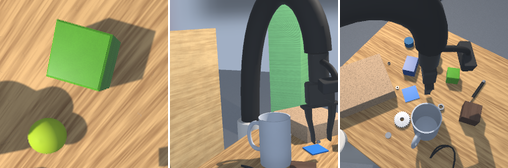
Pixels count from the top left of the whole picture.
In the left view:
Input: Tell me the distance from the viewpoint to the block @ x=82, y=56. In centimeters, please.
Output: Estimated at 15.7 centimeters.
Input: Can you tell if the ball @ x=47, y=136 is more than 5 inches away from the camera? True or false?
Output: True
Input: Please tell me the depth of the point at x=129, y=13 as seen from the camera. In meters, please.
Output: 0.185 meters, roughly.
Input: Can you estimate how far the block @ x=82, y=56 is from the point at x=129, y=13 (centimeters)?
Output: Roughly 6.2 centimeters.
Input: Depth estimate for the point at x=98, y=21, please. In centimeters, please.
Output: Looks like 19.3 centimeters.
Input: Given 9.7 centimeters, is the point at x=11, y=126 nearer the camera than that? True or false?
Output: False
